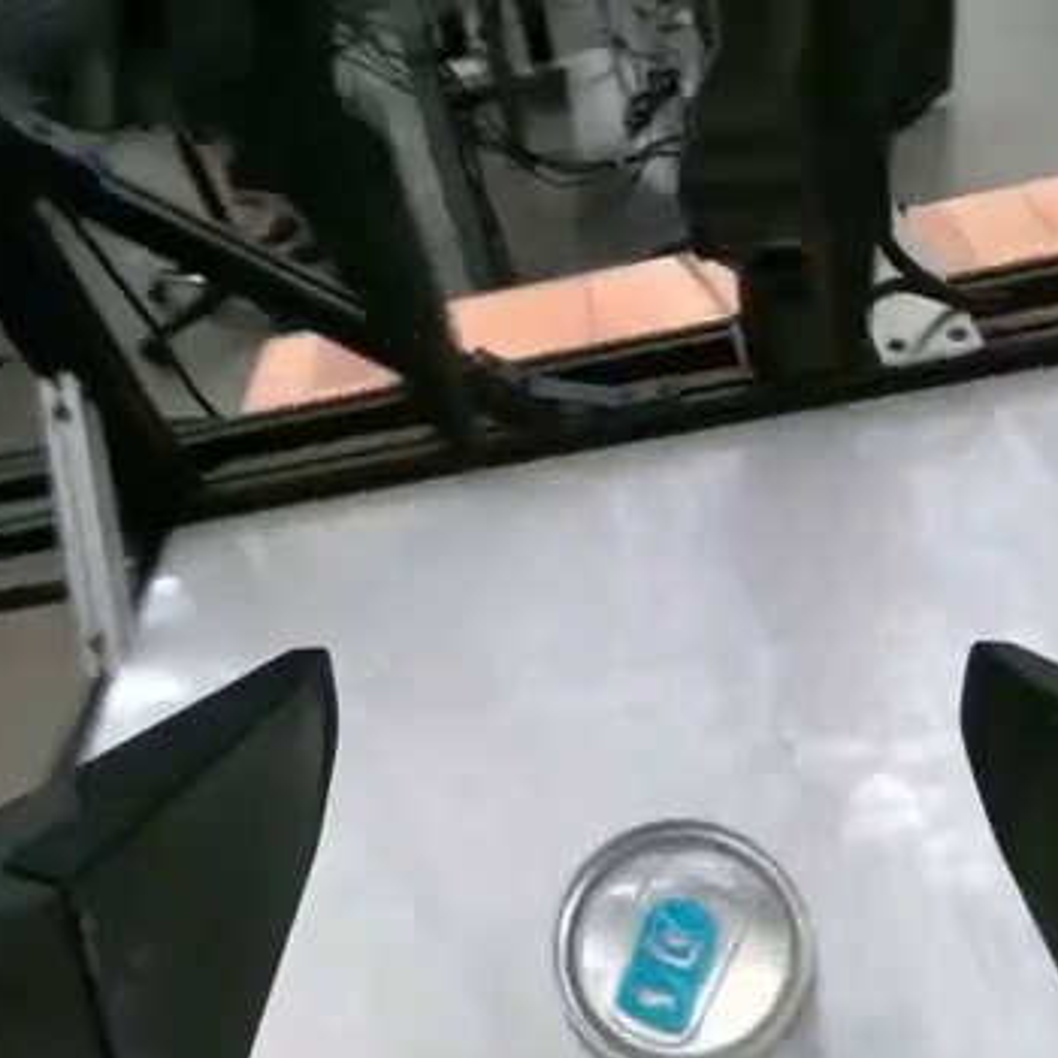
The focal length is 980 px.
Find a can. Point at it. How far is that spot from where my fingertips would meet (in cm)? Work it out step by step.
Where the fingertips would meet: at (647, 710), depth ≈ 10.9 cm
Can: at (684, 947), depth ≈ 18.9 cm
Forward = object depth - fingertip depth = 18.9 - 10.9 = 8.0 cm
Right of the fingertips ≈ 1.5 cm
Down from the fingertips ≈ 6.0 cm
Straight-line distance = √(forward² + right² + down²) = √(8.0² + 1.5² + 6.0²) = 10.1 cm
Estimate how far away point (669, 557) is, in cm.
45.6
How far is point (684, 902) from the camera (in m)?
0.20
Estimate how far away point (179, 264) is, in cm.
49.7
